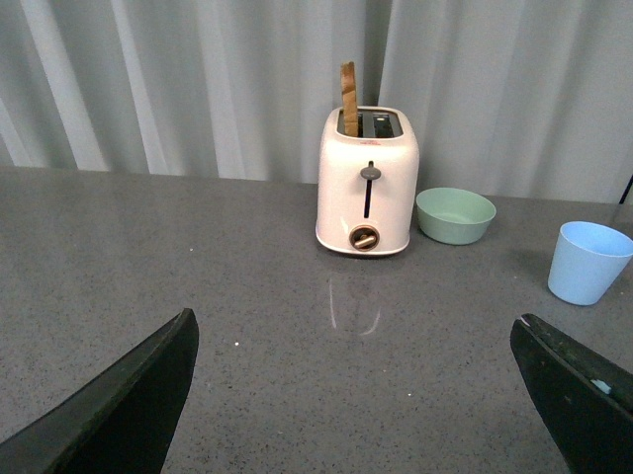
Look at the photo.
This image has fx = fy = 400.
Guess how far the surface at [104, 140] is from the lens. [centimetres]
about 79.0cm

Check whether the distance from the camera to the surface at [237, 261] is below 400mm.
nope

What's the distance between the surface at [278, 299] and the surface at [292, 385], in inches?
about 5.1in

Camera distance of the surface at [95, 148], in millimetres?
about 790mm

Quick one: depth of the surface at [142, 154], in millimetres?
about 802mm

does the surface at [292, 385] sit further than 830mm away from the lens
nope

